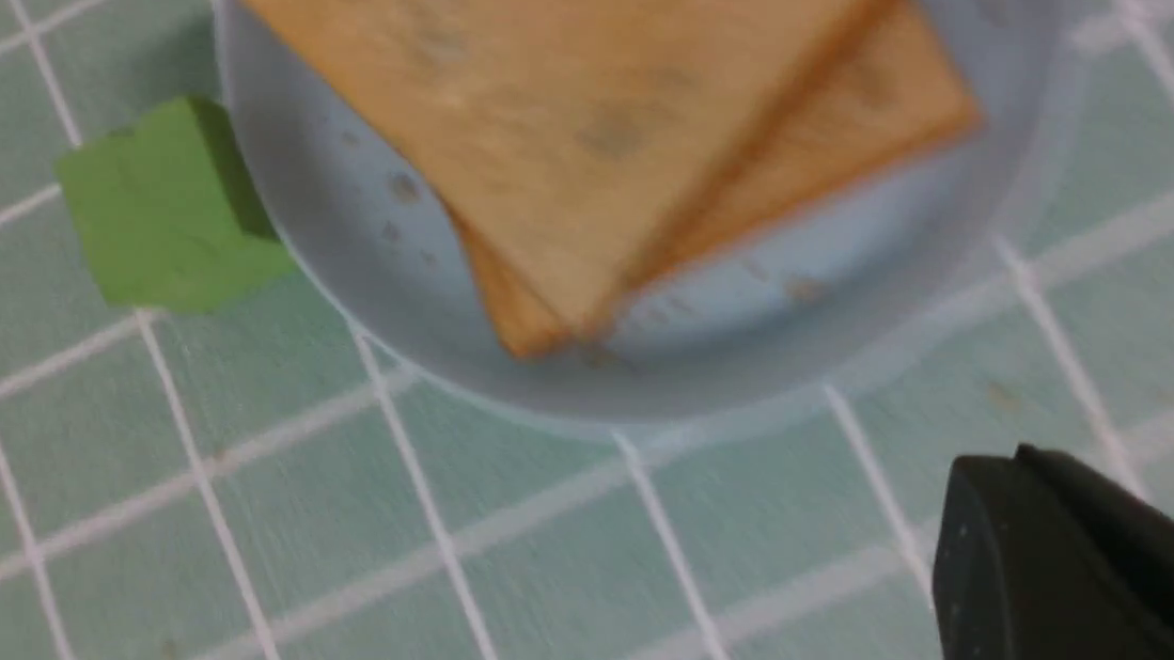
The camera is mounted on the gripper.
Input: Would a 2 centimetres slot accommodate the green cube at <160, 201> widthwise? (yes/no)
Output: no
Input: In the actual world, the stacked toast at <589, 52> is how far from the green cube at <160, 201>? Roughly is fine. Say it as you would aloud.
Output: ten centimetres
